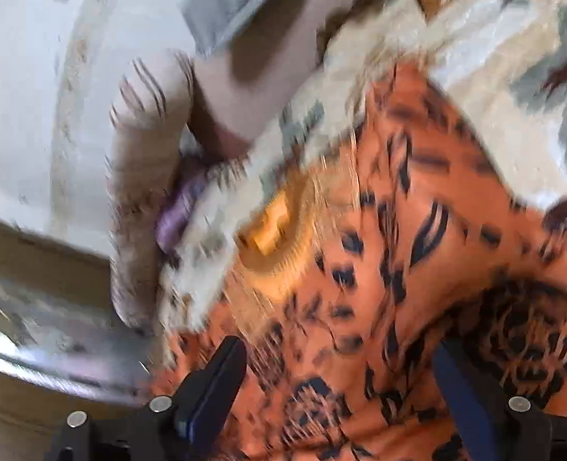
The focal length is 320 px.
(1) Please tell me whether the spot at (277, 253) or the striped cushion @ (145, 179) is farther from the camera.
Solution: the striped cushion @ (145, 179)
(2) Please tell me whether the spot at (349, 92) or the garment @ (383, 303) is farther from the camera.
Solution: the spot at (349, 92)
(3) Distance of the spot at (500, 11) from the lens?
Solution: roughly 0.171 m
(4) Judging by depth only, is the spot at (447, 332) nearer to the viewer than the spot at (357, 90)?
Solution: yep
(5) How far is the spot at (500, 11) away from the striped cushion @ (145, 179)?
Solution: roughly 0.588 m
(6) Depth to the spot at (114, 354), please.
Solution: roughly 1.056 m
